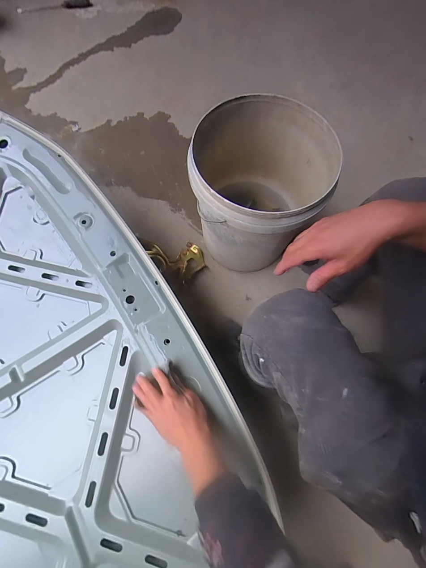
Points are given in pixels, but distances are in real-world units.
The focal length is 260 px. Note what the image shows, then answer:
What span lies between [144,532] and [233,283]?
58.9 centimetres

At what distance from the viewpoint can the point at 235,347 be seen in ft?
2.261

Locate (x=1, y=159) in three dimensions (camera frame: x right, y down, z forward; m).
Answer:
(-0.524, -0.308, 0.640)

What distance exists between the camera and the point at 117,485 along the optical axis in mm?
473

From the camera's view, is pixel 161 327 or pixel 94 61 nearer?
pixel 161 327

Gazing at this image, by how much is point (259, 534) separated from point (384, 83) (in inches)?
56.95

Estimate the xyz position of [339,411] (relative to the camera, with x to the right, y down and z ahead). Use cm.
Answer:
(15.5, 15.5, 31.5)

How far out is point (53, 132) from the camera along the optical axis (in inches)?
40.43

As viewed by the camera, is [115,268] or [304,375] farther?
[115,268]

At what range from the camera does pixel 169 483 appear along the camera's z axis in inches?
18.79

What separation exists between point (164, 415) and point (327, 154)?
0.634 metres

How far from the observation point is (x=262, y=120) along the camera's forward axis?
0.622 metres

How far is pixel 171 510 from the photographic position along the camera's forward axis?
46.4 cm

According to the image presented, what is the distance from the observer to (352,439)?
31.6 centimetres

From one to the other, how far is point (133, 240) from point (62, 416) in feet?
1.264

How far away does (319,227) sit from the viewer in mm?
333

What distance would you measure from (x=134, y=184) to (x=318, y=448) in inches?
36.83

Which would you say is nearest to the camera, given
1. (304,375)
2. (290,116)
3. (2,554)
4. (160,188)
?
(304,375)

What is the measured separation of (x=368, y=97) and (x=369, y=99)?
1.3cm

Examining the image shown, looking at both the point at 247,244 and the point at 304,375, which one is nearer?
the point at 304,375

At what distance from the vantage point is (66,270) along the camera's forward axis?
0.582m

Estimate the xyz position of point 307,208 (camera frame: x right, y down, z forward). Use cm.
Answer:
(18.1, -14.5, 49.4)

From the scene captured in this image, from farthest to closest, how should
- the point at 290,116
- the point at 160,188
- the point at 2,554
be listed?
1. the point at 160,188
2. the point at 290,116
3. the point at 2,554
